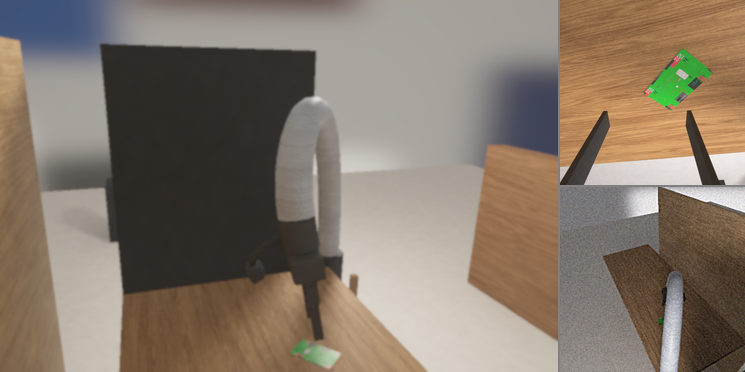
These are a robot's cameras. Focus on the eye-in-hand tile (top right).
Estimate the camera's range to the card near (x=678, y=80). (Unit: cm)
about 20.5 cm
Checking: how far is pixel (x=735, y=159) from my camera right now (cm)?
about 174.9 cm
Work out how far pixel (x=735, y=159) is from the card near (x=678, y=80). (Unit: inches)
about 78.1 in
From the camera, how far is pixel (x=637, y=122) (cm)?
about 26.0 cm
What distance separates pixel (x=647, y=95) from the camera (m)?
about 0.225 m
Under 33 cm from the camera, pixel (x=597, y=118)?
yes
